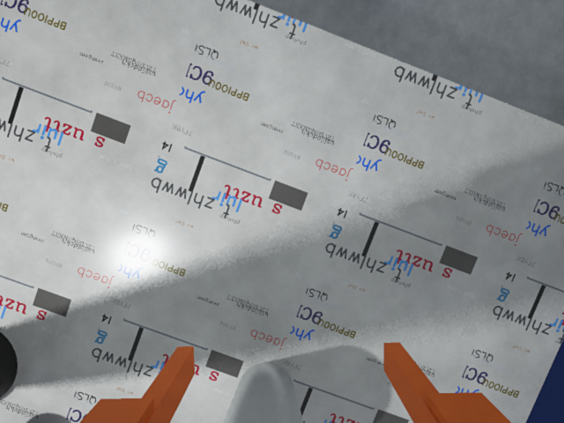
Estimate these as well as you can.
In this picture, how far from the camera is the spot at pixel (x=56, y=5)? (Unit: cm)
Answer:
Around 26.7 centimetres.
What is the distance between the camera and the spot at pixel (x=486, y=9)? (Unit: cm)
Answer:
Approximately 108.5 centimetres.
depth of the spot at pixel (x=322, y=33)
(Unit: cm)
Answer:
The camera is 27.1 centimetres from the spot at pixel (x=322, y=33).
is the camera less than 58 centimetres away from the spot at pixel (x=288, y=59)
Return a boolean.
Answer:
True
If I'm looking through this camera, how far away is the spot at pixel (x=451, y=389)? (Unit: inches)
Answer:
Roughly 11.6 inches.
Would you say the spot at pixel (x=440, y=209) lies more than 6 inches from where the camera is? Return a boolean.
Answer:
True
